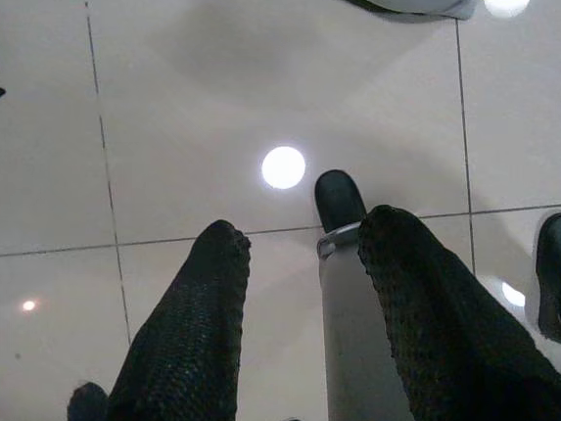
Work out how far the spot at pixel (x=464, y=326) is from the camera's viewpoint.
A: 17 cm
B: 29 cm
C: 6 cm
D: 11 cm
C: 6 cm

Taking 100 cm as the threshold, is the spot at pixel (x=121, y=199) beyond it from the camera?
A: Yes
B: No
B: No

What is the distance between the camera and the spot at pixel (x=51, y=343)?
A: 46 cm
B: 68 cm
B: 68 cm

